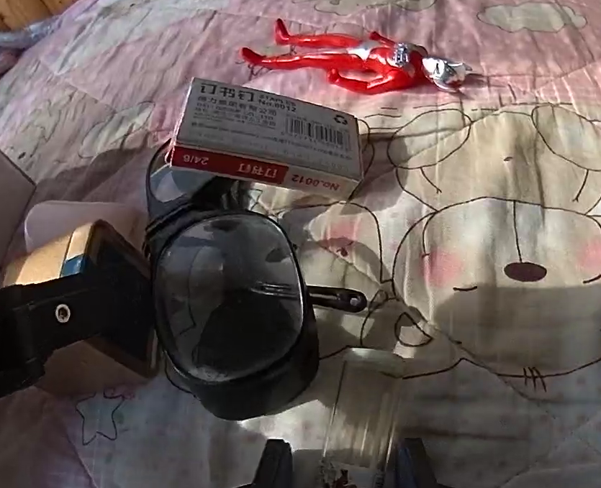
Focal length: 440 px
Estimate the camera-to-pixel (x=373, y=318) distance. 5.5 inches
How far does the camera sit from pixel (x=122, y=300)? 5.4 inches
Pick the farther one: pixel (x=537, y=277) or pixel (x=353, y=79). pixel (x=353, y=79)
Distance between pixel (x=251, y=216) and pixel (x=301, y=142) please 1.3 inches
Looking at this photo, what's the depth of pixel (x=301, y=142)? 6.4 inches
